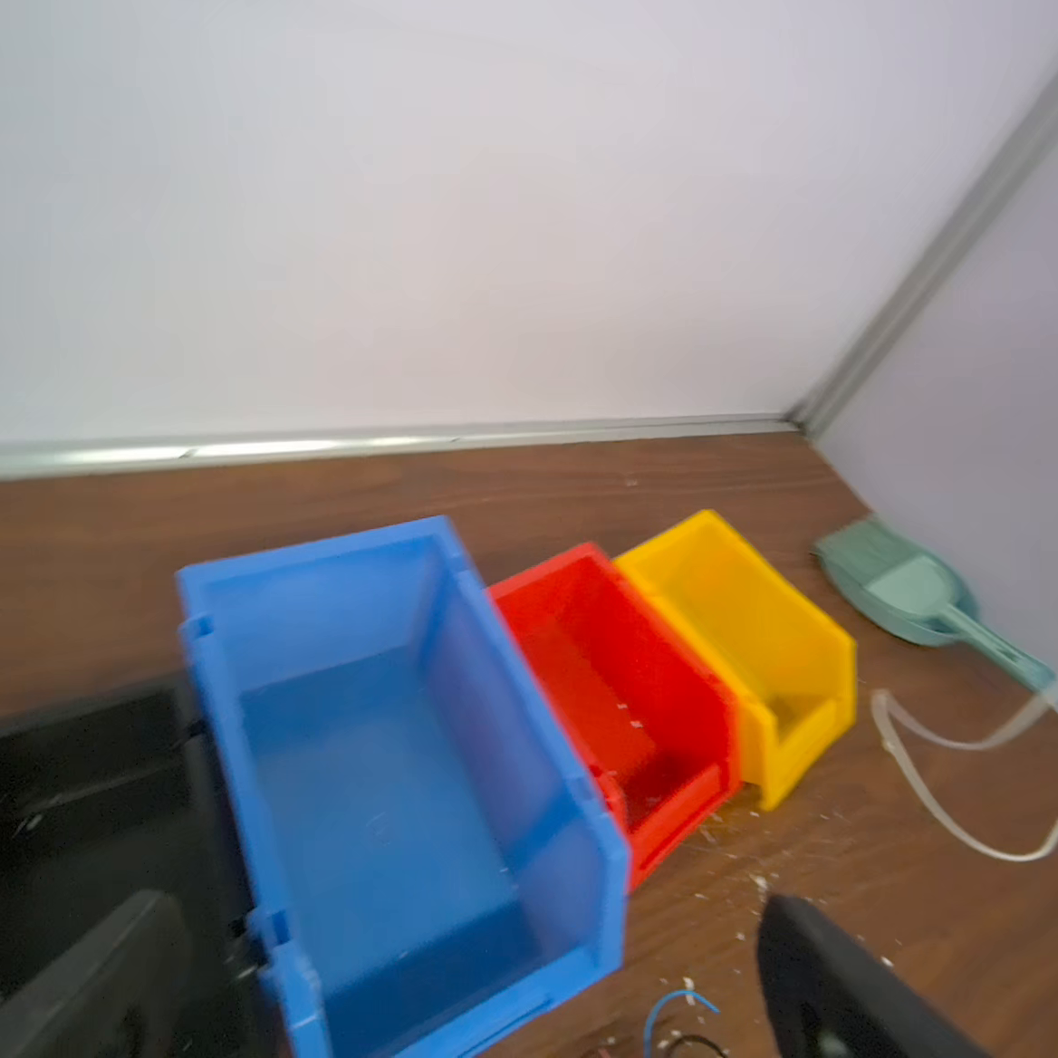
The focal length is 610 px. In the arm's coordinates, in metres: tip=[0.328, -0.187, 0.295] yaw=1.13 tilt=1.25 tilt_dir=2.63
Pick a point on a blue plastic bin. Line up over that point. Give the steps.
Blue plastic bin: pixel (433, 841)
Spot straight below the gripper: below the picture
Offset right in the picture ≈ 0.042 m
Offset up in the picture ≈ 0.115 m
Picture right, in the arm's axes = (cos(yaw), sin(yaw)) = (cos(1.13), sin(1.13)) = (0.427, 0.904)
Picture up, in the arm's axes = (-sin(yaw), cos(yaw)) = (-0.904, 0.427)
Move = offset right × picture right + offset up × picture up = 0.042 × (0.427, 0.904) + 0.115 × (-0.904, 0.427) = (-0.086, 0.087) m
New position = tip + move = (0.328, -0.187) + (-0.086, 0.087) = (0.242, -0.100) m
Length of the move = √((-0.086)² + 0.087²) = 0.122 m
Lined up to begin with (within 0.02 m)? 0.122 ≥ 0.02, so no
